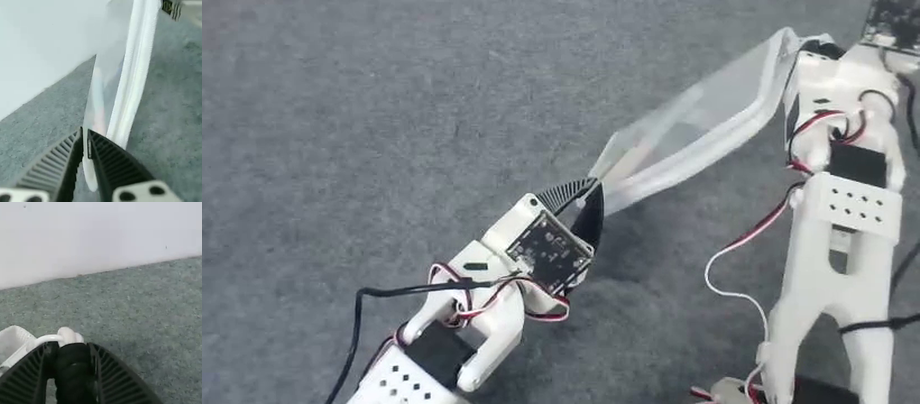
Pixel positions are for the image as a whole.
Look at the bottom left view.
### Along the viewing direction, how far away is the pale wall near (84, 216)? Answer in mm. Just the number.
376

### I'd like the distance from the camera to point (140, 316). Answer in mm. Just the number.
387

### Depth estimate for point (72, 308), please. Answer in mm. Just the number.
382

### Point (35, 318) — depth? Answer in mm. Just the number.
369

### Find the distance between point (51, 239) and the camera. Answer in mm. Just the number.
385

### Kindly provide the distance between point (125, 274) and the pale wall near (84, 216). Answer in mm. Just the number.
130

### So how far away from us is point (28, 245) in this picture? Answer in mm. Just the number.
379

